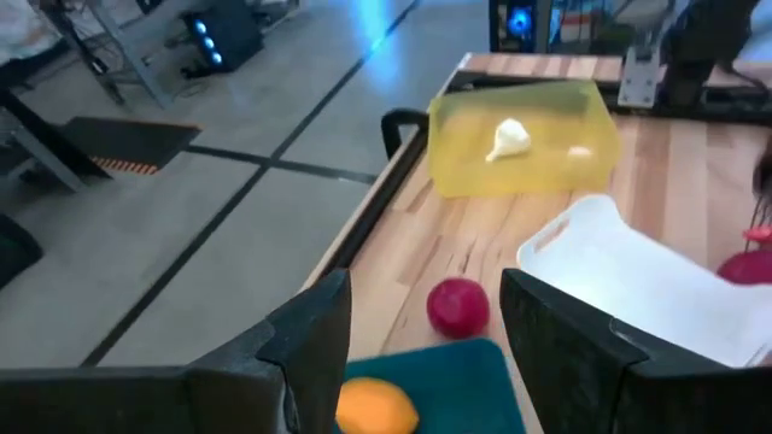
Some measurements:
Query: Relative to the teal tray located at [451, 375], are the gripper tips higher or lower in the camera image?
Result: higher
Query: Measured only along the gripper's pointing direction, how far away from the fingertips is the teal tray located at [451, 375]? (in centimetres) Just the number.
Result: 22.3
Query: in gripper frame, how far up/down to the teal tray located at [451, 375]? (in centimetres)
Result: down: 22.8
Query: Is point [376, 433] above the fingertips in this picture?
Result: no
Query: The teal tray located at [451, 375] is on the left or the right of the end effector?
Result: right
